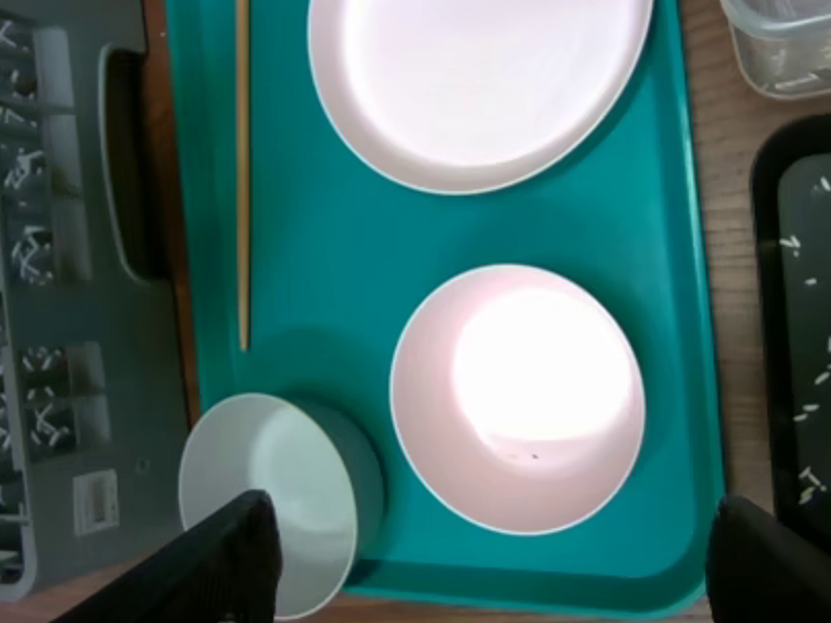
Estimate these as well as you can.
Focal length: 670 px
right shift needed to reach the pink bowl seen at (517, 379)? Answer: yes
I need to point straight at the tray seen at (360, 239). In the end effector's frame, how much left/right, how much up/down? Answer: left 7.5 cm; down 6.2 cm
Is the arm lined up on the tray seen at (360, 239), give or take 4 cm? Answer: no
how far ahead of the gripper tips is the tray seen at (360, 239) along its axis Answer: around 28.3 cm
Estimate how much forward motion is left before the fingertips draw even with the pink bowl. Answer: around 21.5 cm
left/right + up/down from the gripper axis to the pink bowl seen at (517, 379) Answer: right 1.2 cm; down 11.1 cm
